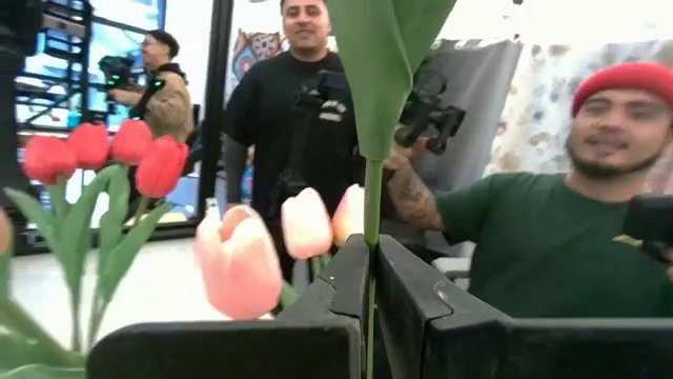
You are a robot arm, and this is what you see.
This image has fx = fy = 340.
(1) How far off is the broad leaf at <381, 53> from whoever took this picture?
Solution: Close to 85 mm.
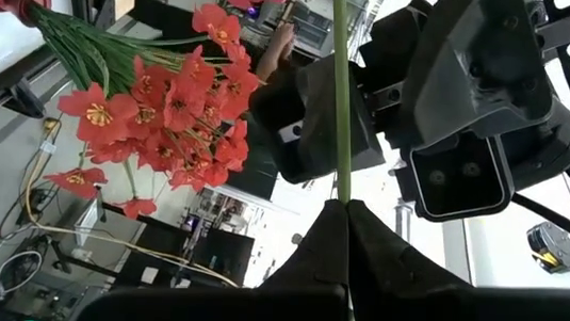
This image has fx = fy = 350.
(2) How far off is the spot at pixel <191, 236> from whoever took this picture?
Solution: Close to 2897 mm.
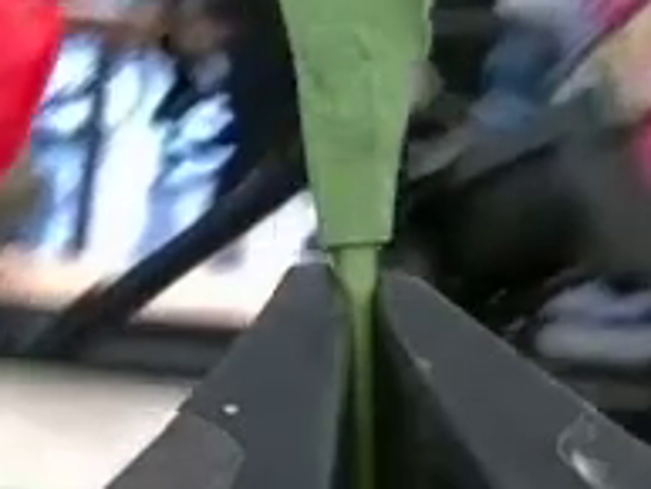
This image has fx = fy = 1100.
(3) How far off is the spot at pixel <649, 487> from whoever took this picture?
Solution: Close to 67 mm.
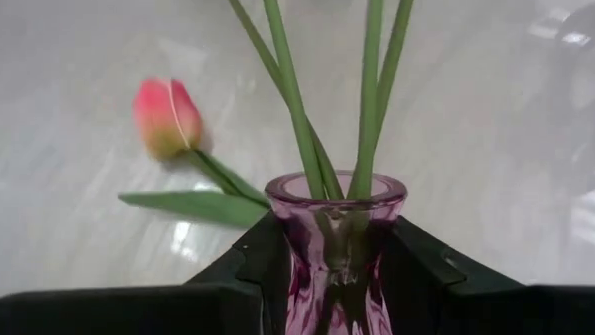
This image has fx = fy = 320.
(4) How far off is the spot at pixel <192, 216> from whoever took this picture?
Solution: Close to 201 mm.
